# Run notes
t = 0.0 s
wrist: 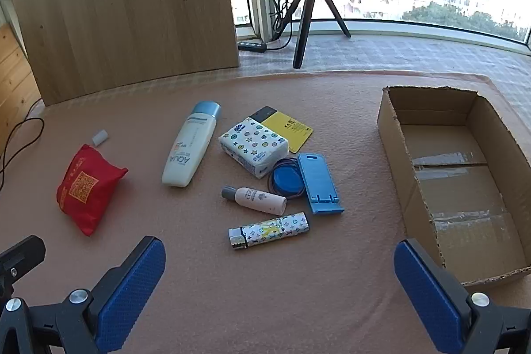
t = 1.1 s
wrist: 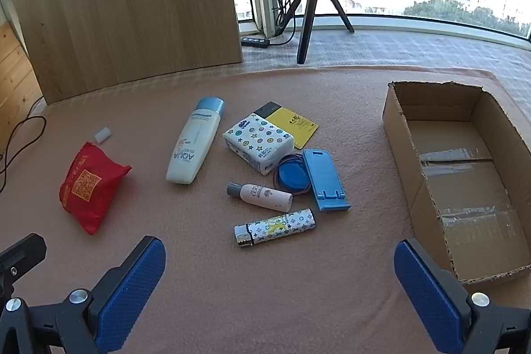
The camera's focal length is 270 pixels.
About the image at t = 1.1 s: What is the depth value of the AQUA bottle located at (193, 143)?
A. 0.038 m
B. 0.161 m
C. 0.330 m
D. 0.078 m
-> C
